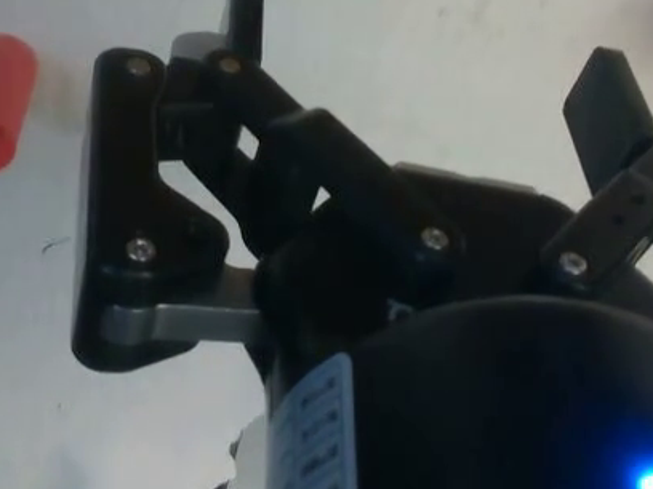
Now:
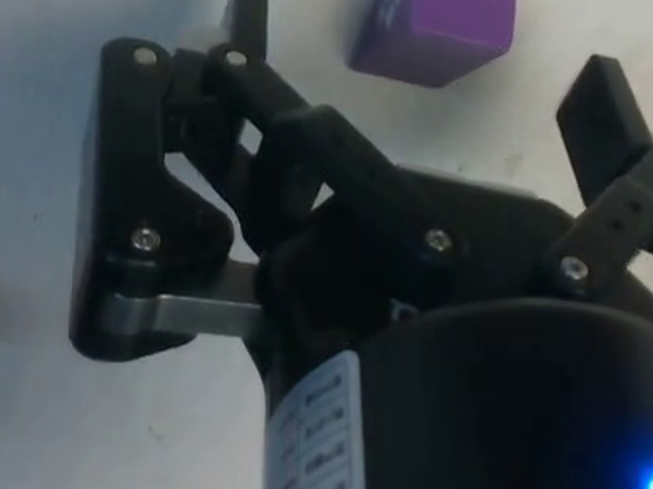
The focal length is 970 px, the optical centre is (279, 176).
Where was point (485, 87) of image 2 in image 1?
out of view
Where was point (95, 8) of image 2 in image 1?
out of view
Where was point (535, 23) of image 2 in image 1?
out of view
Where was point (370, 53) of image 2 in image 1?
out of view
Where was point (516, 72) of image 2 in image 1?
out of view
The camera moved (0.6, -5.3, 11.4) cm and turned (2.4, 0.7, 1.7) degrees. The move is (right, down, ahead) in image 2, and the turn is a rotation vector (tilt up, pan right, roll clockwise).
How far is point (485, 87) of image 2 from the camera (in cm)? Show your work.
In image 1: out of view, so can't triangulate
Depth by eye ≈ 28.8 cm
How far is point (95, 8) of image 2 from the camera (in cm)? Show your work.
In image 1: out of view, so can't triangulate
Depth by eye ≈ 26.0 cm
